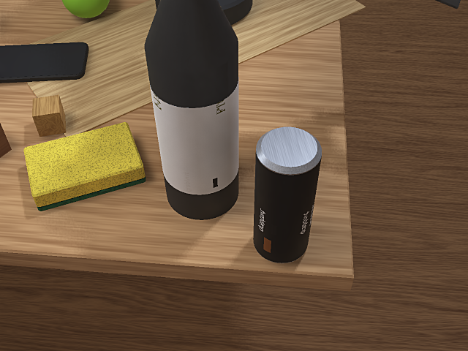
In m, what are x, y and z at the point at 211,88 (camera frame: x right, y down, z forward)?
(-0.018, -0.069, 0.452)

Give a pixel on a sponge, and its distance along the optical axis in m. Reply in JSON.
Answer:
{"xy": [83, 166], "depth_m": 0.589}

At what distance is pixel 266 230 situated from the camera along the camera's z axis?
50.4 cm

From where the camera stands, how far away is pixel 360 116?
203.0 cm

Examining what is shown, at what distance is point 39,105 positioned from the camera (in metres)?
0.641

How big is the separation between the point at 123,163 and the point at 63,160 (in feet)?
0.208

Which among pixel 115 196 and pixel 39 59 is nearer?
pixel 115 196

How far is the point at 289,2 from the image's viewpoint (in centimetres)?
83.6

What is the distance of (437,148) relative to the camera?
1921 millimetres

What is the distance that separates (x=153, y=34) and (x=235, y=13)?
368 millimetres

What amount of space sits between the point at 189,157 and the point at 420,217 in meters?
1.373

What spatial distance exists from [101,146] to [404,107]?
1652 mm

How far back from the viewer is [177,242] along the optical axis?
0.556 meters

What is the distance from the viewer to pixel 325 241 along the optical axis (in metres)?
0.555

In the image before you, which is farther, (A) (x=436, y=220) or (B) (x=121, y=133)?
(A) (x=436, y=220)

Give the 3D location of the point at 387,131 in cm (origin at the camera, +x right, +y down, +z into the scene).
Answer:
(53.6, -15.4, 197.9)

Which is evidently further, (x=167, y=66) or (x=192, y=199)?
(x=192, y=199)

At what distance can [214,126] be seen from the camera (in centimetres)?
48.3
